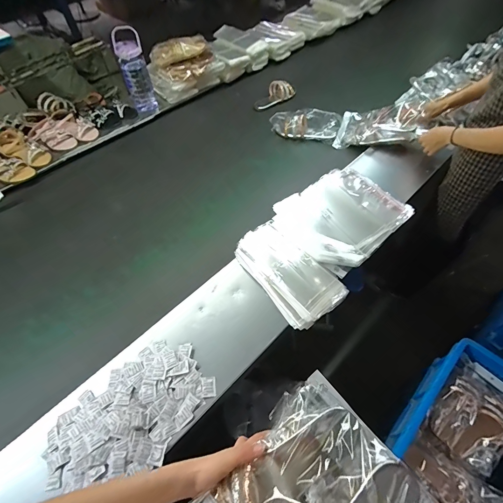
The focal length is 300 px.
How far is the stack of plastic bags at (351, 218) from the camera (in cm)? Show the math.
Edge pixels: (302, 250), (373, 182)
Real size: about 30.1 cm
Apparent size = sqrt((373 - 302)^2 + (250 - 182)^2) = 98 px
Depth = focal length * real size / apparent size = 300 * 30.1 / 98 = 92.1 cm
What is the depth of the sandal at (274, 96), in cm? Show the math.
Edge pixels: (253, 107), (294, 89)
Real size: about 20.1 cm
Apparent size = sqrt((294 - 253)^2 + (107 - 89)^2) = 45 px
Depth = focal length * real size / apparent size = 300 * 20.1 / 45 = 134.0 cm
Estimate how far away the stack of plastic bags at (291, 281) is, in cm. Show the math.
Edge pixels: (249, 230), (320, 318)
Real size: about 30.3 cm
Apparent size = sqrt((320 - 249)^2 + (318 - 230)^2) = 113 px
Depth = focal length * real size / apparent size = 300 * 30.3 / 113 = 80.4 cm
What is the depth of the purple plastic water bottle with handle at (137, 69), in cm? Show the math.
Edge pixels: (121, 25), (146, 113)
Real size: about 37.6 cm
Apparent size = sqrt((146 - 121)^2 + (113 - 25)^2) = 91 px
Depth = focal length * real size / apparent size = 300 * 37.6 / 91 = 124.0 cm
